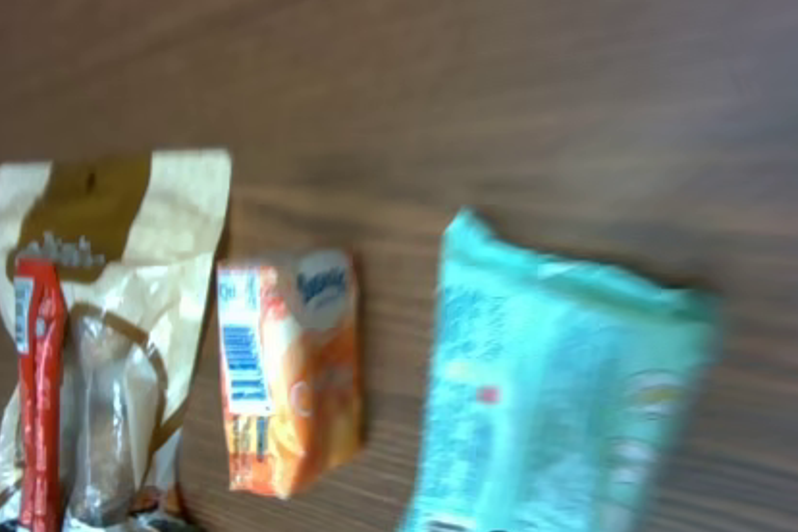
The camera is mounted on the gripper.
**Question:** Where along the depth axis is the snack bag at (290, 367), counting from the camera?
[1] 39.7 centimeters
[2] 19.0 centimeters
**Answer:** 2

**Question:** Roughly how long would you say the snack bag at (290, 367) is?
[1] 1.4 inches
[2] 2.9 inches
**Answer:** 2

